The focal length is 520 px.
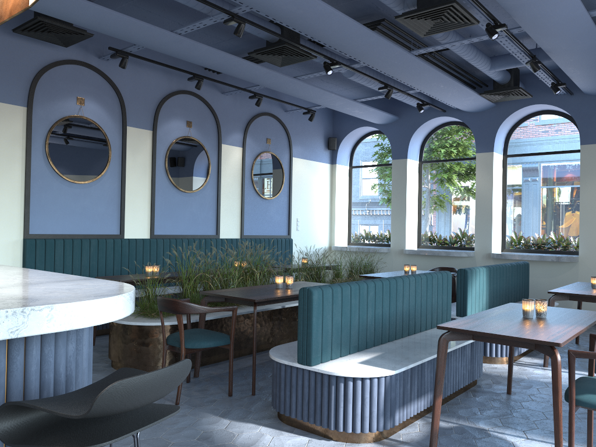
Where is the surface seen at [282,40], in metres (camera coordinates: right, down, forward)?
(-0.18, -2.19, 6.17)

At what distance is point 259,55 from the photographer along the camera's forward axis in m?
6.35

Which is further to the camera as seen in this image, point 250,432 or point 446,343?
point 250,432

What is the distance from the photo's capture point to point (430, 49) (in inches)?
240

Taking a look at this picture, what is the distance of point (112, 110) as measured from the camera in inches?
270

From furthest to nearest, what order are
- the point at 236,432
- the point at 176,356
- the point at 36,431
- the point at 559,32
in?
the point at 559,32 > the point at 176,356 > the point at 236,432 > the point at 36,431

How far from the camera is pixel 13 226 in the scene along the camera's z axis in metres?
5.92

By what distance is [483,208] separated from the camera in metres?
8.71

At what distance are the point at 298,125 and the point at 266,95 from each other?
998 millimetres

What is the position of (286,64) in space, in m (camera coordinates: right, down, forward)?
(-0.15, -2.05, 6.68)

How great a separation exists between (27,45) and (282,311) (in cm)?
427

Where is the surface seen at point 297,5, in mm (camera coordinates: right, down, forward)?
(-3, -2023, 4789)

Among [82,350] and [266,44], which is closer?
[82,350]

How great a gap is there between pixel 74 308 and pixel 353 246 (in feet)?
29.6

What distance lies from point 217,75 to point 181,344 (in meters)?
5.51

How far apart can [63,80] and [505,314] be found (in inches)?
223

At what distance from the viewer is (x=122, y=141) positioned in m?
6.96

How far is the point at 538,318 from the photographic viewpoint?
3.51 metres

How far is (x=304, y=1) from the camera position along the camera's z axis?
4.75 m

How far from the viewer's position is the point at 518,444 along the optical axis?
3240 millimetres

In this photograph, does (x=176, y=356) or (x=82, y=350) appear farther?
(x=176, y=356)

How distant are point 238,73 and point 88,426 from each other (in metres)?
6.05

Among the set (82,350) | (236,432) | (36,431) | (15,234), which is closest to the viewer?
(36,431)
